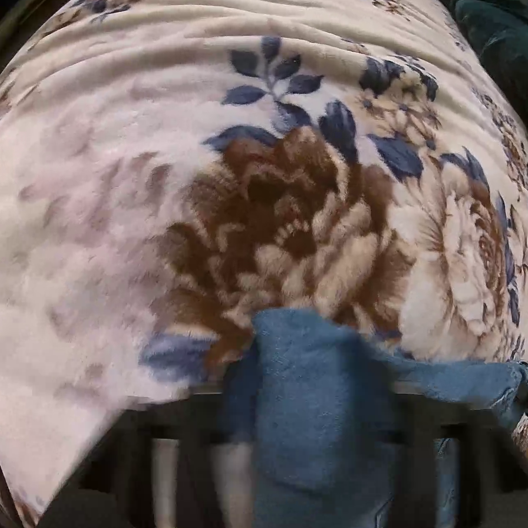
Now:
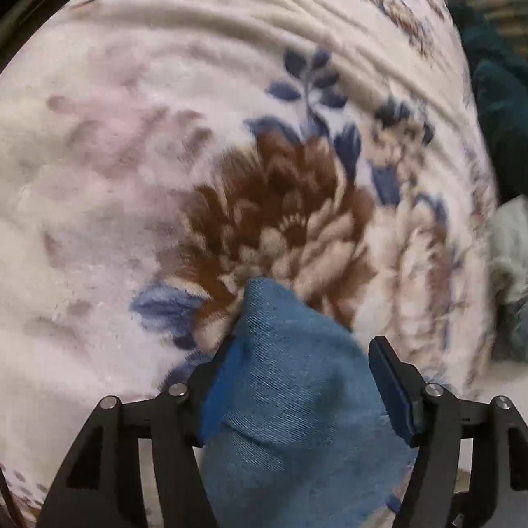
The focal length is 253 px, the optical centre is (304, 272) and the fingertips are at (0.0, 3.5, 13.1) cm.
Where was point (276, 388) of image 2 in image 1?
[305, 429]
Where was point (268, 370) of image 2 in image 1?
[291, 410]
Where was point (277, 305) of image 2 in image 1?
[291, 338]
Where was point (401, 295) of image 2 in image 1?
[452, 278]
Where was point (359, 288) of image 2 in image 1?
[397, 284]
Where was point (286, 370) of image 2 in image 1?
[313, 408]
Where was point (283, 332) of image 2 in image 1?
[302, 368]
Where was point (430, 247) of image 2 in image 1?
[472, 213]
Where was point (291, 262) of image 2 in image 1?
[304, 275]
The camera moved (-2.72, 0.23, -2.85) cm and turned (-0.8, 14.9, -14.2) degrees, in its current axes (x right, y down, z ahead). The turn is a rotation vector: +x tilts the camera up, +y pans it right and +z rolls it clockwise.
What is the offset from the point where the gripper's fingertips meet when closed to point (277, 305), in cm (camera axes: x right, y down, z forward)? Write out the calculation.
Match in image 1: (291, 338)
Lens distortion: small
Without the rotation = (291, 338) rotated by (0.8, -14.9, 14.2) degrees = (207, 324)
Disparity in x = 207 − 277 = -70 px
Pixels from centre = 207 − 304 = -97 px
Depth = (focal length × move right − pixels from centre × move ahead) ÷ disparity = (253 × (-2.72) − (-97) × (-2.85)) ÷ (-70) = (-688.16 − 276.45) ÷ (-70) = -964.61 ÷ (-70) = 13.8 cm
Right of the camera = (x − centre x) × depth ÷ focal length = (277 − 304) × 13.8 ÷ 253 = -1.5 cm
Down from the camera = (y − centre y) × depth ÷ focal length = (305 − 272) × 13.8 ÷ 253 = 1.8 cm
From the fingertips = (right, down, depth) − fingertips = (-1.5, 1.8, 13.8) − (0.0, 3.5, 13.1) = (-1.5, -1.7, 0.7) cm
Would closing now pinch that exact spot? maybe
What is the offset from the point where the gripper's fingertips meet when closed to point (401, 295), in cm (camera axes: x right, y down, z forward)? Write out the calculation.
Match in image 1: (452, 278)
Lens distortion: too large to triangulate
Depth by eye ≈ 21.7 cm
Right of the camera ≈ 8.8 cm
Down from the camera ≈ 2.2 cm
From the fingertips = (right, down, depth) − fingertips = (8.8, 2.2, 21.7) − (0.0, 3.5, 13.1) = (8.8, -1.3, 8.6) cm
Would closing now pinch that exact spot? no
